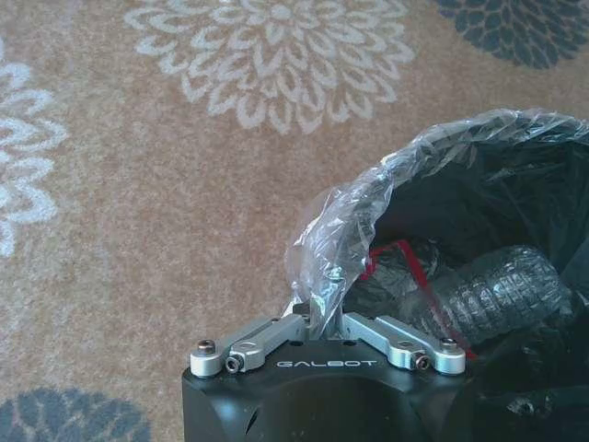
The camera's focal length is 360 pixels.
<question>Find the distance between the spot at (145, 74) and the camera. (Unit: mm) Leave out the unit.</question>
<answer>491</answer>
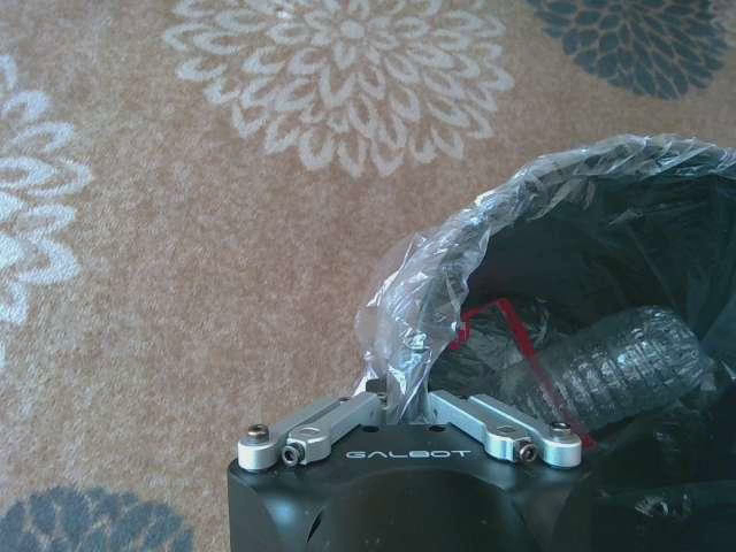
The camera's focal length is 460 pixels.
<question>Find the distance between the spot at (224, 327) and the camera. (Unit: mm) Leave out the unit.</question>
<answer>437</answer>
